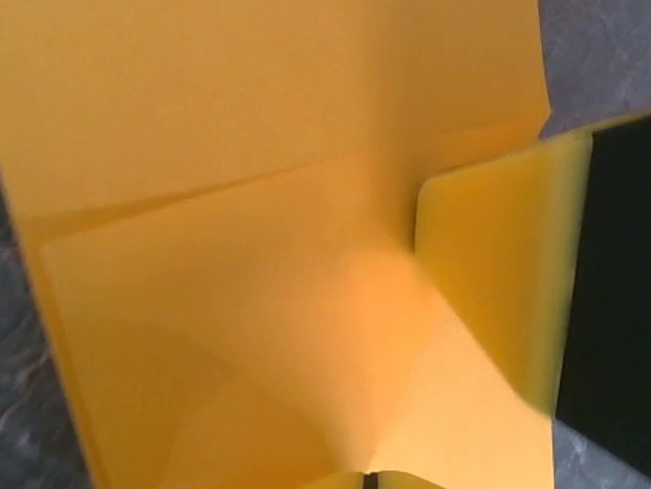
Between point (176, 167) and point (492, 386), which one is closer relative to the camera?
point (176, 167)

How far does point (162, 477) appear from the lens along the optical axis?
0.086 meters

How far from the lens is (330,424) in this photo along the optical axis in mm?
101

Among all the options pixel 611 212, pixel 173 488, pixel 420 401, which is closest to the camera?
pixel 611 212

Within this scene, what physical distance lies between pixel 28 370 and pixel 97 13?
44mm

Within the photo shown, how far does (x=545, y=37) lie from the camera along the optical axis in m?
0.117

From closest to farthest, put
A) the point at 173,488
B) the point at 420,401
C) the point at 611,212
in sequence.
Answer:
1. the point at 611,212
2. the point at 173,488
3. the point at 420,401

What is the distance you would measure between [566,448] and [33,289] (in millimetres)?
121

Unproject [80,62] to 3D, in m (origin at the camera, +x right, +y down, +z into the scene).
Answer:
(-0.029, -0.022, 0.075)

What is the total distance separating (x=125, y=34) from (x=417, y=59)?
0.153 ft

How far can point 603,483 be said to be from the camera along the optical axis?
0.492ft

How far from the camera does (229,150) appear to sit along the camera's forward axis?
0.086m

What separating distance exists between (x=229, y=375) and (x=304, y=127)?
3.8cm

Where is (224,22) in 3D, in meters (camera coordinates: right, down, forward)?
(-0.013, -0.030, 0.083)

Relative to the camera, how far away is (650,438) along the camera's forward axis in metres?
0.067

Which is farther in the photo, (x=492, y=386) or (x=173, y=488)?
(x=492, y=386)

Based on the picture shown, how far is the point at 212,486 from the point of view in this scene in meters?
0.090

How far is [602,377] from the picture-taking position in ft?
0.227

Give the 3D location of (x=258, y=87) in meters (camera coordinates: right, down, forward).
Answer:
(-0.009, -0.022, 0.087)

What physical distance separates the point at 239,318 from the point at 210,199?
18 mm

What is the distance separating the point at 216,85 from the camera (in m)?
0.084

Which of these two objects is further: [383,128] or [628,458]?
[383,128]

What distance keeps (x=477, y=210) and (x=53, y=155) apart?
2.15 inches
